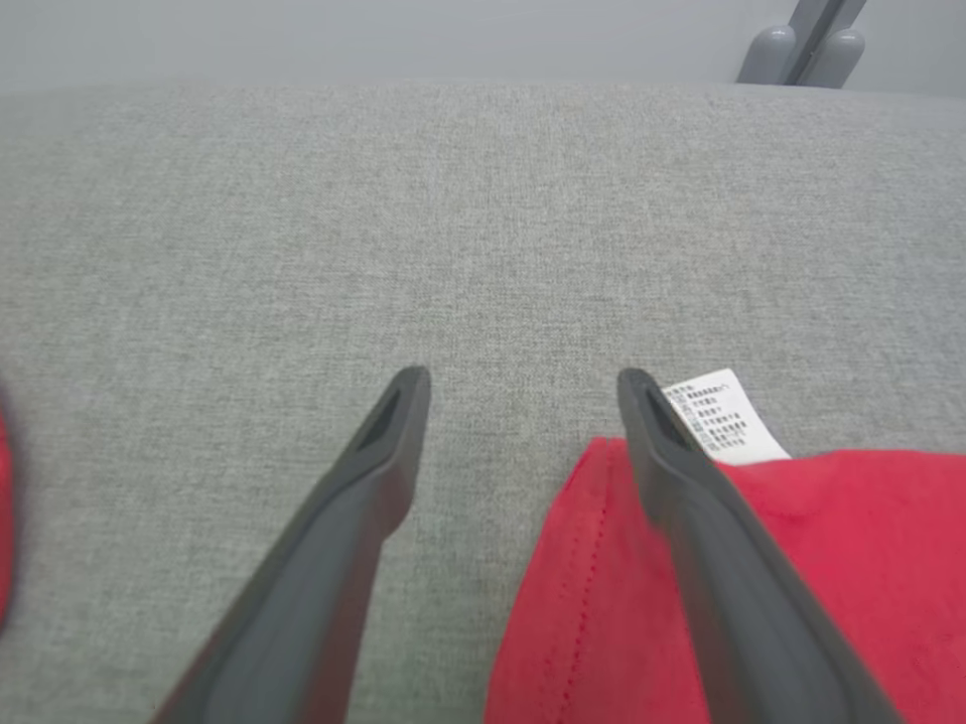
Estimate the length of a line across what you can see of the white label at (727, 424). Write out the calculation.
Real size: about 2.8 cm
Opposite edges: (695, 377), (752, 462)
Apparent size = sqrt((752 - 695)^2 + (462 - 377)^2) = 102 px
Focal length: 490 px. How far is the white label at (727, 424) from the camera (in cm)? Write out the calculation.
Distance from the camera = focal length * real size / apparent size = 490 * 2.8 / 102 = 13.5 cm
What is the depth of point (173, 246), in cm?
17.1
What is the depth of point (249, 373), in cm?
14.6
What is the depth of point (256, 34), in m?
0.468
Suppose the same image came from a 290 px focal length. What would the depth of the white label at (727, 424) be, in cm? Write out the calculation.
Distance from the camera = focal length * real size / apparent size = 290 * 2.8 / 102 = 8.0 cm
